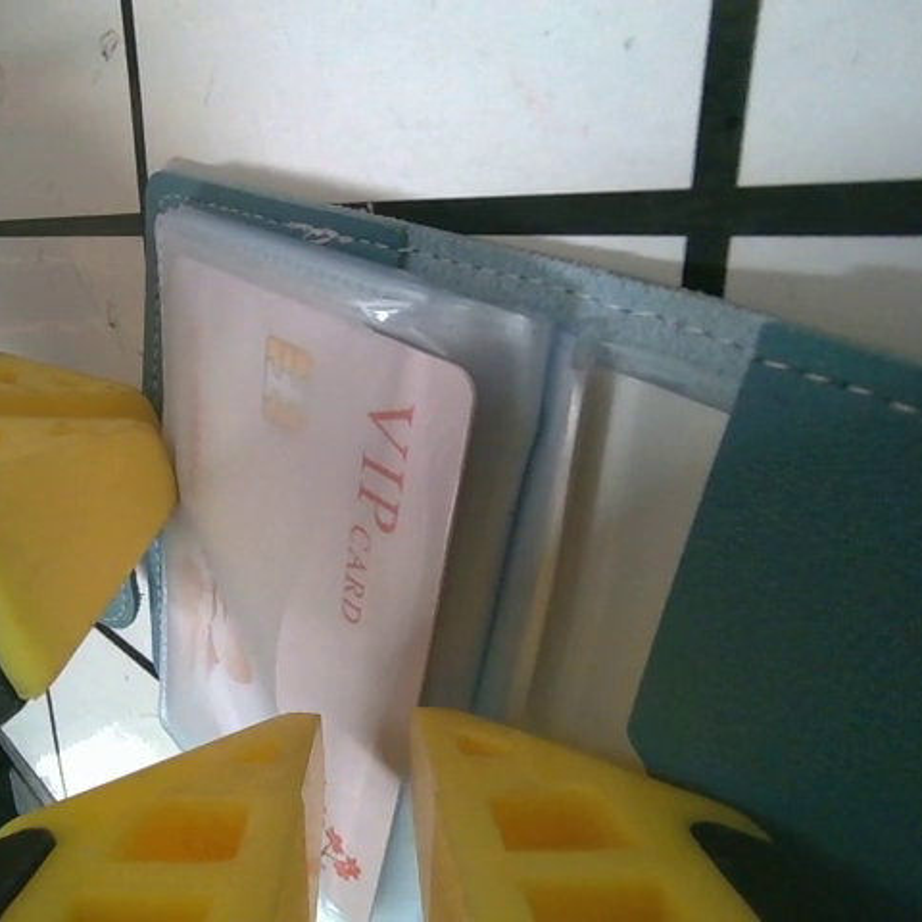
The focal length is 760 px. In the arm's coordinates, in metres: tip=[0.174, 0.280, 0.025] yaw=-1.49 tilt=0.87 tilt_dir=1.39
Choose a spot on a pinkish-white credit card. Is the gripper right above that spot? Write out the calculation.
Pinkish-white credit card: at (315, 521)
Spot straight below the gripper: (384, 739)
Offset right in the image: about -0.013 m
Offset up in the image: about 0.025 m
Image right, in the arm's axes = (cos(yaw), sin(yaw)) = (cos(-1.49), sin(-1.49)) = (0.081, -0.997)
Image up, in the arm's axes = (-sin(yaw), cos(yaw)) = (0.997, 0.081)
Move = offset right * image right + offset up * image up = -0.013 * (0.081, -0.997) + 0.025 * (0.997, 0.081) = (0.024, 0.015) m
New position = tip + move = (0.174, 0.280) + (0.024, 0.015) = (0.198, 0.295) m
Length of the move = sqrt(0.024^2 + 0.015^2) = 0.028 m
Lined up (within 0.02 m)? 0.028 >= 0.02, so no
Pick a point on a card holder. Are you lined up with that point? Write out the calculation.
Card holder: at (832, 579)
Spot straight below the gripper: (384, 739)
Offset right in the image: about 0.043 m
Offset up in the image: about 0.032 m
Image right, in the arm's axes = (cos(yaw), sin(yaw)) = (cos(-1.49), sin(-1.49)) = (0.081, -0.997)
Image up, in the arm's axes = (-sin(yaw), cos(yaw)) = (0.997, 0.081)
Move = offset right * image right + offset up * image up = 0.043 * (0.081, -0.997) + 0.032 * (0.997, 0.081) = (0.035, -0.040) m
New position = tip + move = (0.174, 0.280) + (0.035, -0.040) = (0.209, 0.240) m
Length of the move = sqrt(0.035^2 + (-0.040)^2) = 0.053 m
Lined up (within 0.02 m)? 0.053 >= 0.02, so no
